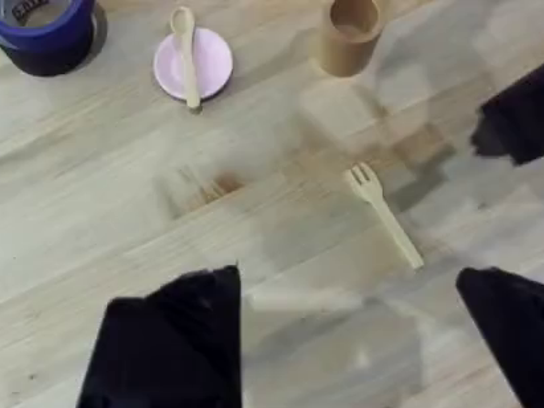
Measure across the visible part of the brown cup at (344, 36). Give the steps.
True size: about 5.4 cm
Endpoints: (319, 34), (378, 40)
Size in the image = sqrt((378 - 319)^2 + (40 - 34)^2) = 59 px
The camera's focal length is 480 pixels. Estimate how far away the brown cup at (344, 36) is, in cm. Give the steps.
Distance = focal length * true size / size in the image = 480 * 5.4 / 59 = 43.9 cm
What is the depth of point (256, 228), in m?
0.460
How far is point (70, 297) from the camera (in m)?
0.450
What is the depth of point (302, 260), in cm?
45.3
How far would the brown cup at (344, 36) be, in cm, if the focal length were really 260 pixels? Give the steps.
Distance = focal length * true size / size in the image = 260 * 5.4 / 59 = 23.8 cm
